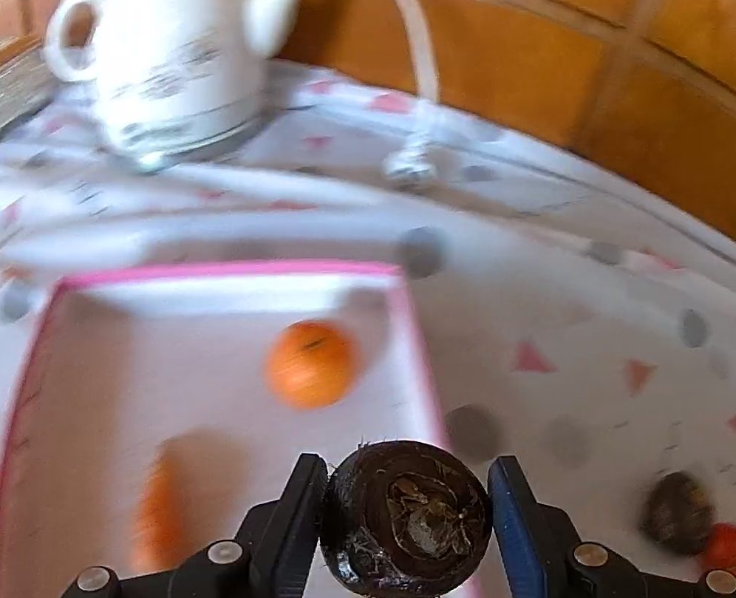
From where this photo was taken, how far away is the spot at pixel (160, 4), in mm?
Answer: 255 mm
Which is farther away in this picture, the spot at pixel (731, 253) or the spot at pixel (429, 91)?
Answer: the spot at pixel (731, 253)
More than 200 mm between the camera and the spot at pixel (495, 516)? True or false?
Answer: false
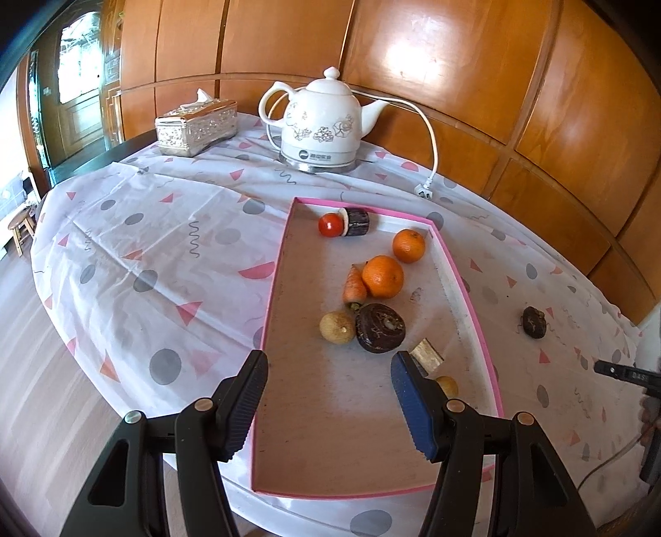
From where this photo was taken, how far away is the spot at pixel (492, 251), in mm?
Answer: 366 mm
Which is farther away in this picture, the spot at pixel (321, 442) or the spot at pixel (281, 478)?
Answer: the spot at pixel (321, 442)
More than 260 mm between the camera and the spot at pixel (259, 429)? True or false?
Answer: false
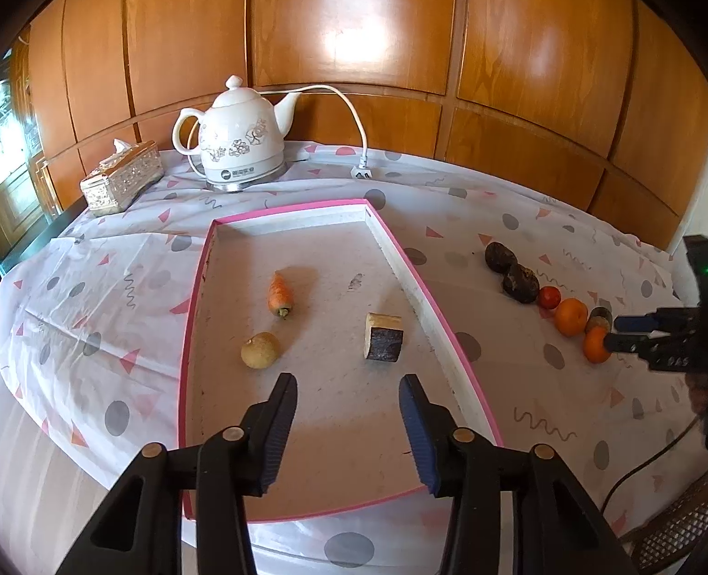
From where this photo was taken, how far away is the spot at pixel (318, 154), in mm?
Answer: 503 mm
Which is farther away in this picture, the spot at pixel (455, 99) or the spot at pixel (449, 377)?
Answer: the spot at pixel (455, 99)
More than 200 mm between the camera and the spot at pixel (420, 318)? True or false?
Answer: true
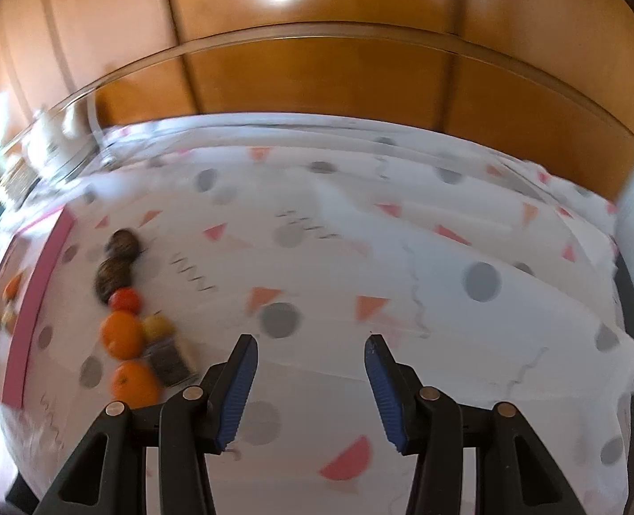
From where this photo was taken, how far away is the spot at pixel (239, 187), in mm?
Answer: 299 mm
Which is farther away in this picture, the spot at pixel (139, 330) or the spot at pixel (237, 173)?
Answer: the spot at pixel (237, 173)
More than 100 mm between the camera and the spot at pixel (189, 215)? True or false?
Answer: true
